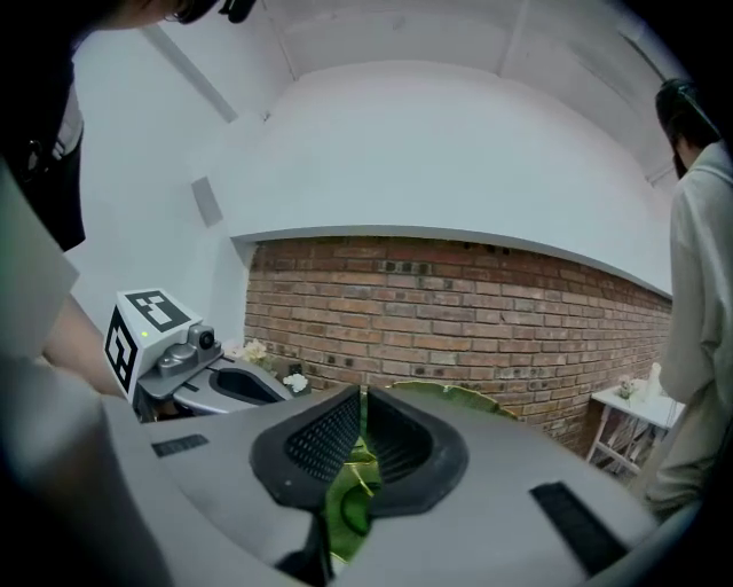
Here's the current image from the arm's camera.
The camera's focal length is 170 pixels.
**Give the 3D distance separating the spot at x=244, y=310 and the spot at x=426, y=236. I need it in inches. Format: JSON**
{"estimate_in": 36.8}

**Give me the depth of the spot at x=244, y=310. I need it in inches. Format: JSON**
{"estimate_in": 31.3}

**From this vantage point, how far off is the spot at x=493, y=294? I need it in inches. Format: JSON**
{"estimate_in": 24.4}

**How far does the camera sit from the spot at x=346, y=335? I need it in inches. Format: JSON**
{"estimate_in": 27.6}

